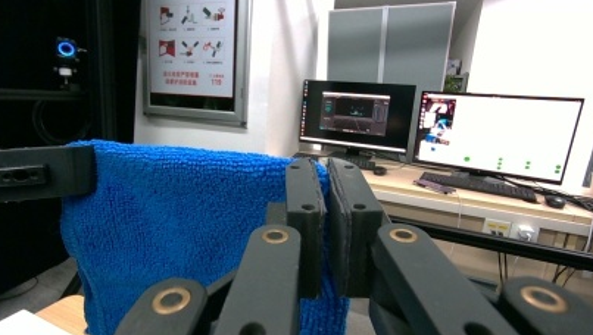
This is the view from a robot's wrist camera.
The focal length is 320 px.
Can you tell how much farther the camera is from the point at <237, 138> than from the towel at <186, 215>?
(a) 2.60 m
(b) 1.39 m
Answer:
(b) 1.39 m
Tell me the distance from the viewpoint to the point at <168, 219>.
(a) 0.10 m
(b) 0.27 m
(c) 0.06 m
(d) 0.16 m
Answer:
(d) 0.16 m
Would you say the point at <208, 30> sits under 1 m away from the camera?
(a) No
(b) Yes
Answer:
(a) No
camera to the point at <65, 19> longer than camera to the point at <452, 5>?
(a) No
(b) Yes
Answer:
(a) No
